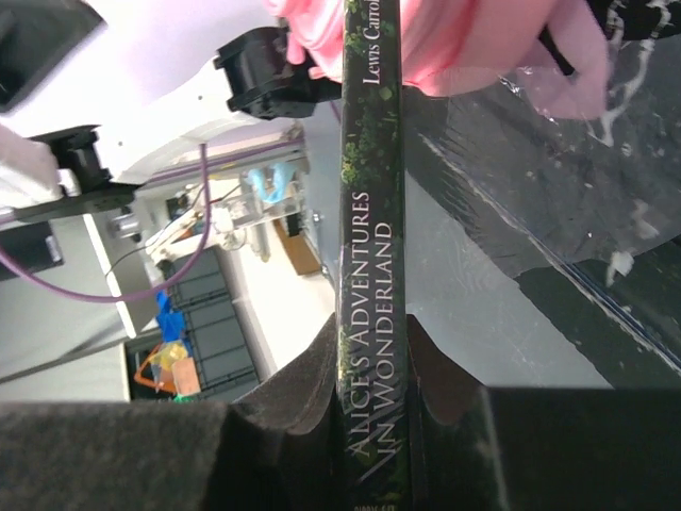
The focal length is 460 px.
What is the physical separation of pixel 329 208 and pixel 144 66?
0.367 metres

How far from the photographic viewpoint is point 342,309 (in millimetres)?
90

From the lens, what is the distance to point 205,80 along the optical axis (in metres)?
0.491

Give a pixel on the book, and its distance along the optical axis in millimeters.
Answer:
(371,213), 95 millimeters

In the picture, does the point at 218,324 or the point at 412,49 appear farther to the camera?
the point at 218,324

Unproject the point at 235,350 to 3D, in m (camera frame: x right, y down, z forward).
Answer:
(-0.576, 0.530, 2.616)

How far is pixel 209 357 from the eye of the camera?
2603 mm

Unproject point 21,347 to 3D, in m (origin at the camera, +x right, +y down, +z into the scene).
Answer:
(-1.835, 0.533, 2.806)

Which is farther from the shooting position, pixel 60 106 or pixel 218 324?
pixel 218 324

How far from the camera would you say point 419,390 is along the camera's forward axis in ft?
0.268

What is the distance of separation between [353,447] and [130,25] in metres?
0.773

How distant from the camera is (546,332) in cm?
35.4

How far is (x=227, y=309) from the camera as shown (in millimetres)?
2798

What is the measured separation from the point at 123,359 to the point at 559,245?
2.902 metres

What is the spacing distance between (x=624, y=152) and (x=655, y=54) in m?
0.052

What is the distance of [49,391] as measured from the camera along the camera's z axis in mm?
2646

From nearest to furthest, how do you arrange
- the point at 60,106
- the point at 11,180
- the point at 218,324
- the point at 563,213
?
the point at 563,213 → the point at 11,180 → the point at 60,106 → the point at 218,324

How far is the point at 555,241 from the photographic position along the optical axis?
315 mm
